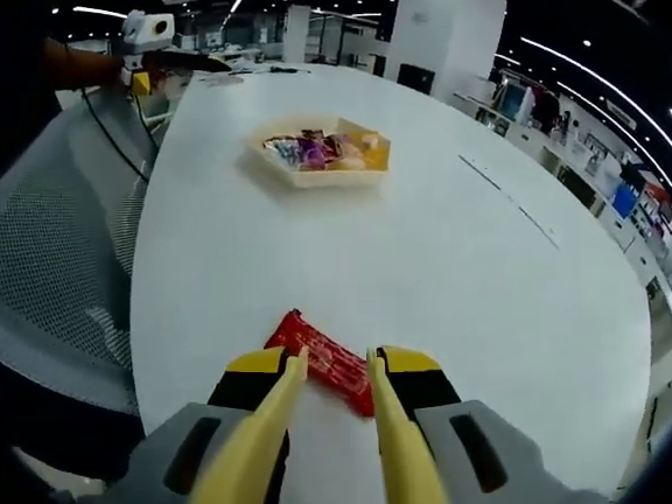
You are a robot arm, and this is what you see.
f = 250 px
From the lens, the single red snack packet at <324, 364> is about 0.145 m away.
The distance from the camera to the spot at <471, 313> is 0.198 m.
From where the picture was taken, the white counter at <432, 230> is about 0.269 m away.
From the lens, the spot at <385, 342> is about 0.171 m away.
